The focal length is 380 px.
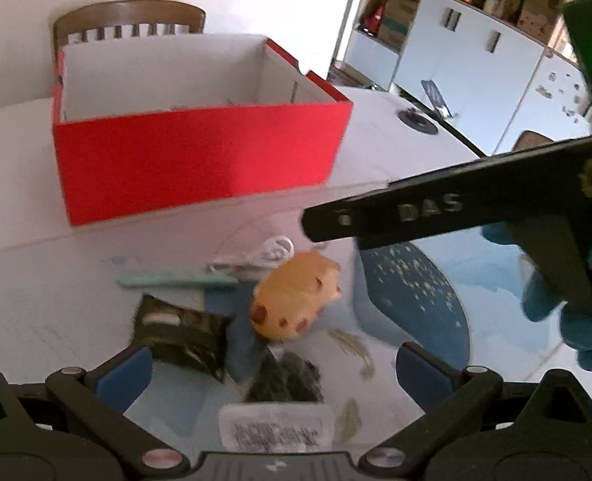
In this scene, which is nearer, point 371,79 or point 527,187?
point 527,187

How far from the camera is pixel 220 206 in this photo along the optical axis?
0.361 metres

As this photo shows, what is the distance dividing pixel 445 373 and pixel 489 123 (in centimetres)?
231.9

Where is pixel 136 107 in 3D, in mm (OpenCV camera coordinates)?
(-204, -175, 442)

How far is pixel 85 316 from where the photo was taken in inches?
9.66

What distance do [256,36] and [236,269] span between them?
1.075 ft

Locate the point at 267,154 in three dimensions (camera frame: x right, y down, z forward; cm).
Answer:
(-2.6, -8.0, 35.0)

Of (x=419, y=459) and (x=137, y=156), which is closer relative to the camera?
(x=419, y=459)

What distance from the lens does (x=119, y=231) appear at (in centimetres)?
31.0

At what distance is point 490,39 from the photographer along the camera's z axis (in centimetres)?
180.0

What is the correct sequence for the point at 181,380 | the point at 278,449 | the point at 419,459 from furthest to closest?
the point at 181,380 > the point at 278,449 > the point at 419,459

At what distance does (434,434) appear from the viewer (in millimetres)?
65

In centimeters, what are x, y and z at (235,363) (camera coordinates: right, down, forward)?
(-4.1, 8.5, 25.1)

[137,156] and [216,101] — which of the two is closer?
[137,156]

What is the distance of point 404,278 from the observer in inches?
13.86

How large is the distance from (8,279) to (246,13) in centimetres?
113.4

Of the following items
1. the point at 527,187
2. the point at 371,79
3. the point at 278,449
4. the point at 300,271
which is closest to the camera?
the point at 527,187

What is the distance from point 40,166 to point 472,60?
2342mm

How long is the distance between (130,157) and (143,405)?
7.39 inches

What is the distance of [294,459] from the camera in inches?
2.29

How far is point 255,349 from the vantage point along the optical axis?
263 millimetres

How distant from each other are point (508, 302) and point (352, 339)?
0.203 m

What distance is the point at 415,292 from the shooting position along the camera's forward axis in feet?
1.124
